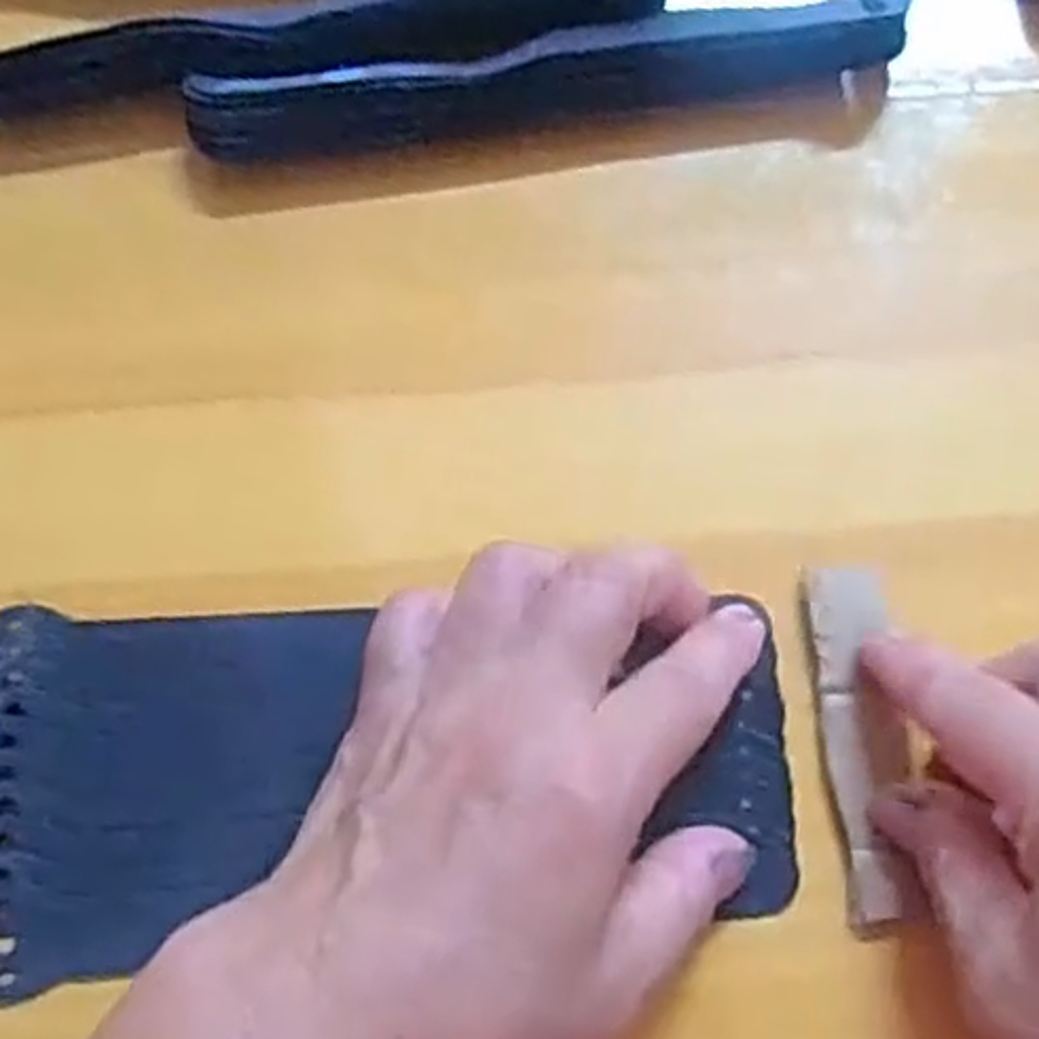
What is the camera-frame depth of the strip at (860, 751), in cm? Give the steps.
Edge pixels: (836, 568), (896, 927)
Physical size parallel to the image plane ≈ 9.0 cm
Size in the image = √((896 − 836)² + (927 − 568)²) = 364 px
Focal length ≈ 1360 px
Depth = focal length × physical size ÷ size in the image = 1360 × 9.0 ÷ 364 = 33.6 cm
